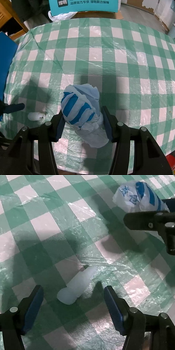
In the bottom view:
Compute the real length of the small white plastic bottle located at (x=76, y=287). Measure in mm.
60 mm
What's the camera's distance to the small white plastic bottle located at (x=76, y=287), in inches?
5 in
